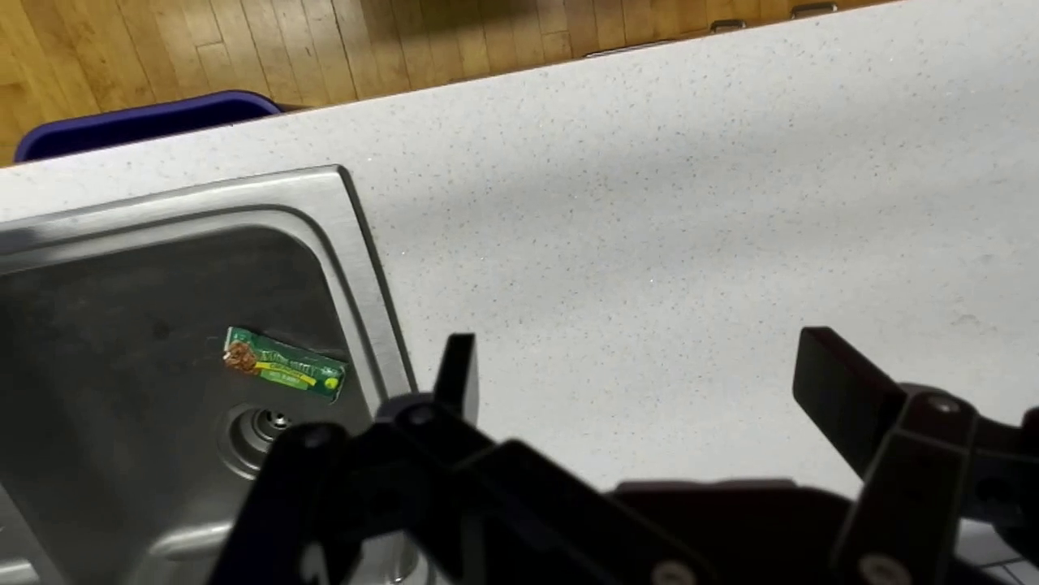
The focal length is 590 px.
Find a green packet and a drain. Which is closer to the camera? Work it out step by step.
Green packet: pixel (257, 356), depth ≈ 64.7 cm
Drain: pixel (254, 425), depth ≈ 74.8 cm
Compare the depths: 64.7 < 74.8
Closer to the camera: green packet
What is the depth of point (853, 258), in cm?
53.0
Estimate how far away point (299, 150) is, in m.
0.463
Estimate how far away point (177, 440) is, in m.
0.706
